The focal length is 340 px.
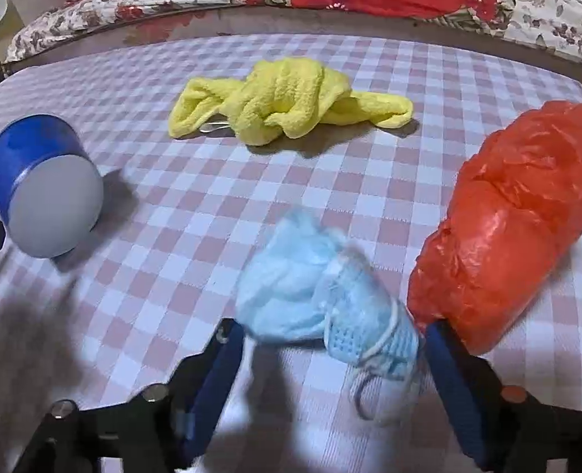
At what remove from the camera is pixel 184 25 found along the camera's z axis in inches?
16.05

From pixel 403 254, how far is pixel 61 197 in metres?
0.187

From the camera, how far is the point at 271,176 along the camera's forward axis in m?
0.198

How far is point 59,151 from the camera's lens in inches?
6.08

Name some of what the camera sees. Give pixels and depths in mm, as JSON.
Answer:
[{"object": "checked tabletop", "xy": [218, 197], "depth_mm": 195}, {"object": "crumpled blue face mask", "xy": [324, 298], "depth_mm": 107}, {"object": "yellow cloth", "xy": [285, 102], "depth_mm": 184}, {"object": "red plastic bag", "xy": [513, 231], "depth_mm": 89}]

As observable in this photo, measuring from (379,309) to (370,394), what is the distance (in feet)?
0.131

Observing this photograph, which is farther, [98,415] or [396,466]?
[396,466]

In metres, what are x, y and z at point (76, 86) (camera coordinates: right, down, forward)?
(-0.312, -0.207, 0.381)

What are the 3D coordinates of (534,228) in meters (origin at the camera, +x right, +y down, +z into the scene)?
(0.075, -0.002, 0.086)

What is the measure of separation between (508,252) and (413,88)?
0.637 feet

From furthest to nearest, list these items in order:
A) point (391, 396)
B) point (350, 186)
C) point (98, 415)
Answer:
1. point (350, 186)
2. point (391, 396)
3. point (98, 415)

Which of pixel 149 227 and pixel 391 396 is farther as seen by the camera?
pixel 149 227

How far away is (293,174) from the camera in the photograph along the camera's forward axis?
0.640ft

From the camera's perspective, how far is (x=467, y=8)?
265 millimetres

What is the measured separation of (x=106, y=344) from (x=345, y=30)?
1.230 feet

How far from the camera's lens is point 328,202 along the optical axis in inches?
7.02

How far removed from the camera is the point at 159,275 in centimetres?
16.8

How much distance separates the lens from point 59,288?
0.573 ft
